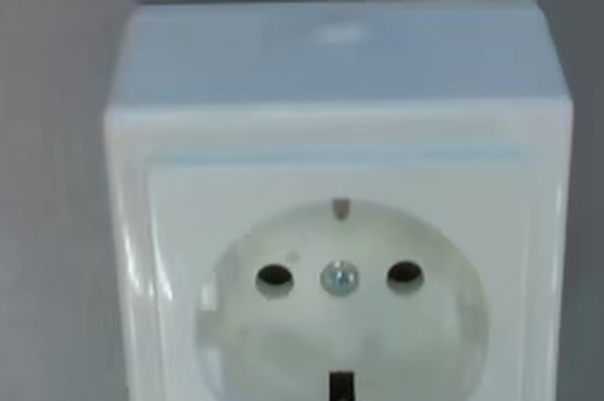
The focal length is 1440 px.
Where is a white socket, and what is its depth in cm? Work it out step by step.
Location: (340, 170)
Edges: (120, 255), (561, 247)
Apparent size = √((561 − 120)² + (255 − 247)²) = 441 px
True size ≈ 5.9 cm
Depth = focal length × true size / apparent size = 1440 × 5.9 / 441 = 19.3 cm
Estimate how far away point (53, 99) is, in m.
0.230
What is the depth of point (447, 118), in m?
0.183
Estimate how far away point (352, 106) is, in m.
0.183
